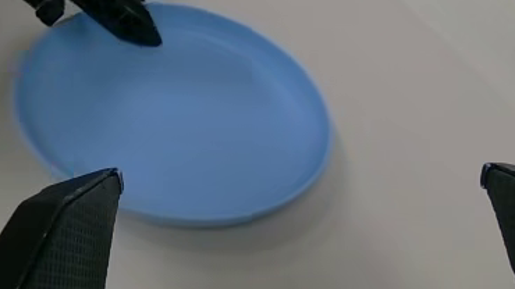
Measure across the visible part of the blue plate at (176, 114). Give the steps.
True size ≈ 18.7 cm
Edge pixels: (22, 61), (325, 166)
Apparent size = √((325 - 22)² + (166 - 61)²) = 321 px
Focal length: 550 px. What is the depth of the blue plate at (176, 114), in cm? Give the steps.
Distance = focal length · true size / apparent size = 550 · 18.7 / 321 = 32.0 cm
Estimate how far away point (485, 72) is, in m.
0.480
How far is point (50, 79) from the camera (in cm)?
32.3
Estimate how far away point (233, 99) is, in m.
0.359
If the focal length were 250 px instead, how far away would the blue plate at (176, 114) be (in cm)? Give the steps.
Distance = focal length · true size / apparent size = 250 · 18.7 / 321 = 14.6 cm
